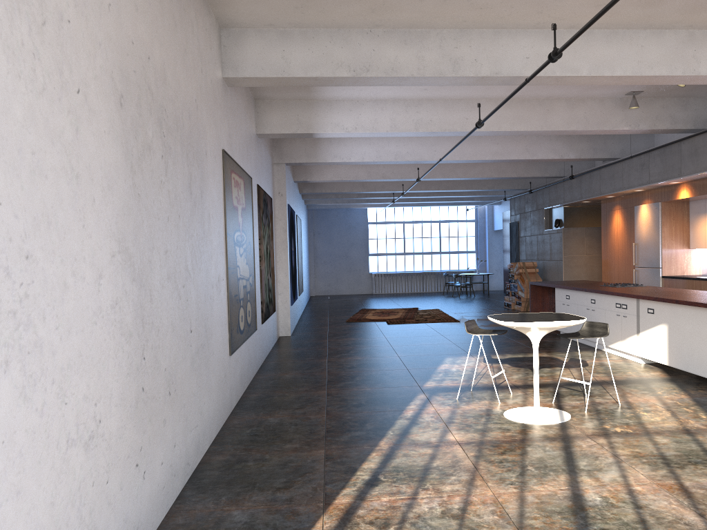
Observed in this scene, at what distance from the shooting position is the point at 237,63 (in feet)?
20.8

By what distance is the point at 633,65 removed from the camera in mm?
6698

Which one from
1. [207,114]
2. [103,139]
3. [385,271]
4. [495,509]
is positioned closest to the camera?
[103,139]

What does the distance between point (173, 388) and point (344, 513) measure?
4.58ft

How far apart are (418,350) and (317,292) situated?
1563cm

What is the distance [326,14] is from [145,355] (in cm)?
406

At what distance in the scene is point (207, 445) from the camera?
5.08 m

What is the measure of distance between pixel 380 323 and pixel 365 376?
6.26m

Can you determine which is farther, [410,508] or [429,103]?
[429,103]

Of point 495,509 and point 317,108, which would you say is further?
point 317,108

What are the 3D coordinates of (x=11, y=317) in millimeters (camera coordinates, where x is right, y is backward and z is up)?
(-1221, -2028, -129)

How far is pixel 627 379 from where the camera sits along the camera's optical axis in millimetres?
7376

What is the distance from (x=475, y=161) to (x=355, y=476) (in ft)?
30.9

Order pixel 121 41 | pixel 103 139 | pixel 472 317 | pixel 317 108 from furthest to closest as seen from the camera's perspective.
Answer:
pixel 472 317
pixel 317 108
pixel 121 41
pixel 103 139

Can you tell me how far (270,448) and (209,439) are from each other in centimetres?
56

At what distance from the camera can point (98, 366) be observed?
109 inches

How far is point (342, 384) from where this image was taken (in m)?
7.50

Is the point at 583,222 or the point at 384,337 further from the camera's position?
the point at 583,222

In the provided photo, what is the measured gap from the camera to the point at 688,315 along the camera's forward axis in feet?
23.4

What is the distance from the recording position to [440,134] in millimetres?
9735

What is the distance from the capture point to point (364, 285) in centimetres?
2549

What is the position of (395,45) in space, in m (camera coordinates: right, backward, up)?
(0.17, -6.48, 2.47)

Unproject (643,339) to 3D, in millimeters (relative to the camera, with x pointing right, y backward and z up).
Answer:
(3532, -8169, -822)
